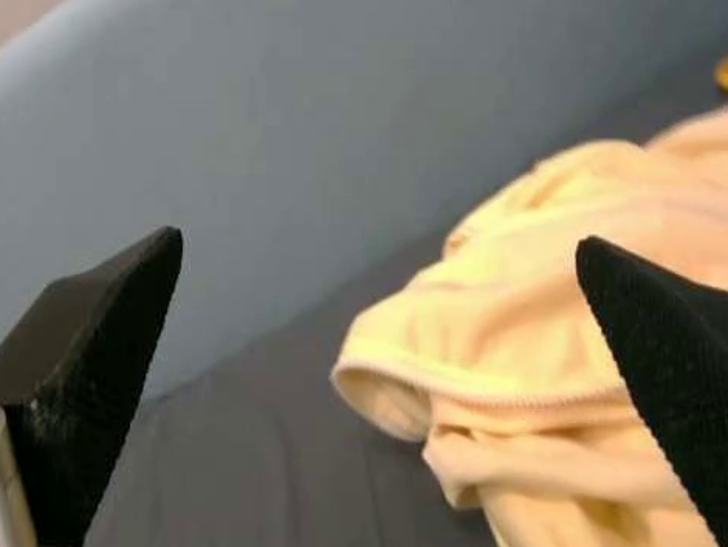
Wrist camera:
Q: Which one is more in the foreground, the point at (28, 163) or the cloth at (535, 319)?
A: The cloth at (535, 319)
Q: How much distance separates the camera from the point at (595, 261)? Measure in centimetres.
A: Approximately 12.1 centimetres
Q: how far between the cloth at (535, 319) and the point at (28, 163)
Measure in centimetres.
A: Approximately 54.9 centimetres
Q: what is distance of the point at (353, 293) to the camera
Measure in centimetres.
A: Approximately 56.6 centimetres
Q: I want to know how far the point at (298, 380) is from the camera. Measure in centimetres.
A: Approximately 48.1 centimetres
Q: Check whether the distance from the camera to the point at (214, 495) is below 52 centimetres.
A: Yes
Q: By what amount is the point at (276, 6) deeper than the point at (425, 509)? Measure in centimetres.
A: Approximately 20.7 centimetres
